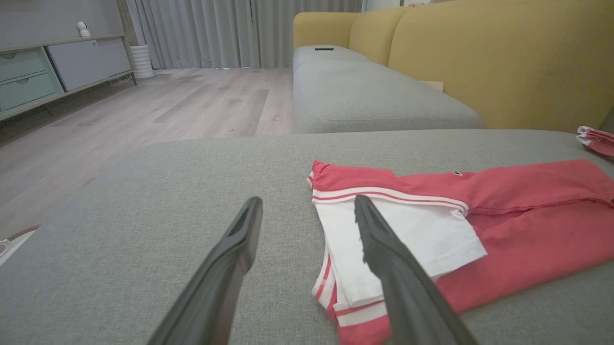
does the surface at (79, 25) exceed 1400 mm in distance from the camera Yes
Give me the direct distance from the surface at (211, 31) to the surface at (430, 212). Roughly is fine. 3976 mm
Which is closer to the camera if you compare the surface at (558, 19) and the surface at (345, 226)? The surface at (345, 226)
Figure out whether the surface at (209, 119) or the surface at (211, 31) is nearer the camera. The surface at (209, 119)
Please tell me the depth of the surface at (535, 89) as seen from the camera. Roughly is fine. 602 mm
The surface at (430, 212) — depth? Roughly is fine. 225 mm
